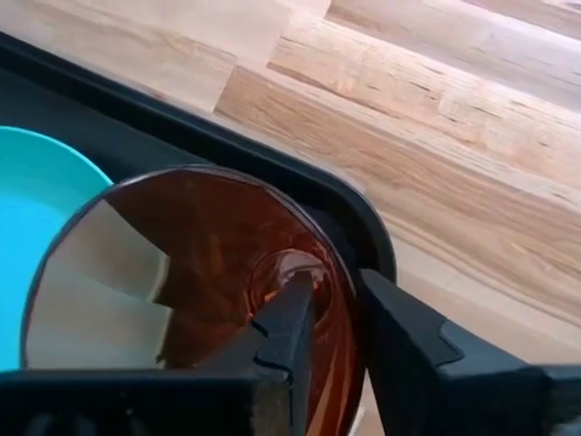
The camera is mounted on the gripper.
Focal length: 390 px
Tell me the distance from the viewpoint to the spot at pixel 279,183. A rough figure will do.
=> 256 millimeters
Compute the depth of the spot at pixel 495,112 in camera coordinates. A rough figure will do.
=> 246 millimeters
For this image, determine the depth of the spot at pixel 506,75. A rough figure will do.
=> 247 millimeters
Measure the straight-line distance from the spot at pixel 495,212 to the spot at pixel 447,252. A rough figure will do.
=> 39 millimeters
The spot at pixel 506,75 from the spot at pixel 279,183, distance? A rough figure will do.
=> 162 millimeters
